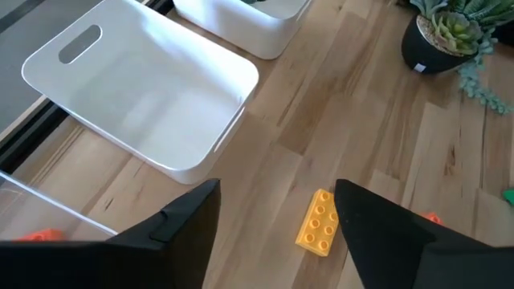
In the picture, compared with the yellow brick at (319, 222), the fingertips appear higher.
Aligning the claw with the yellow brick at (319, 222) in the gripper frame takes 5.2 cm right and 11.0 cm down.
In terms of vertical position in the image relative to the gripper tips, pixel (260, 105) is further up.
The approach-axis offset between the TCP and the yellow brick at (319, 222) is 12.9 cm.
